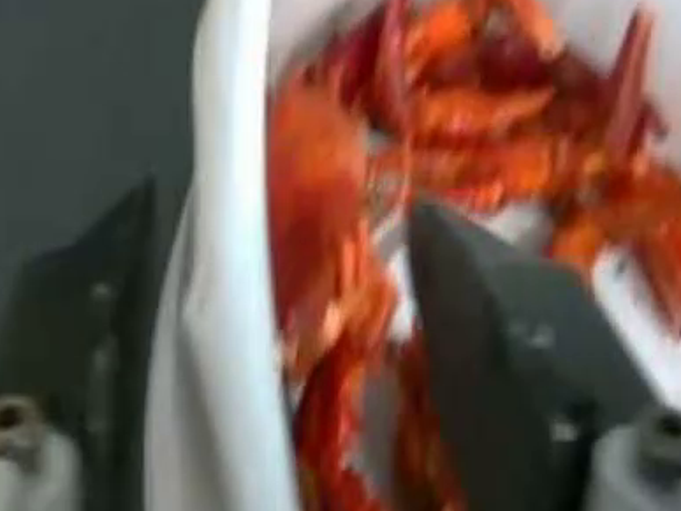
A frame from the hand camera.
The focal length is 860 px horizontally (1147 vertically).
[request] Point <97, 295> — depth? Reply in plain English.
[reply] About 0.097 meters from the camera.
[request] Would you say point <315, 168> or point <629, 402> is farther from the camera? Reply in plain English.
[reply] Point <315, 168>.
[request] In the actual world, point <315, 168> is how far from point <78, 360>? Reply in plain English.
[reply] It comes to 0.082 meters.
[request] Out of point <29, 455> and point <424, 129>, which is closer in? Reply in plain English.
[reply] Point <29, 455>.
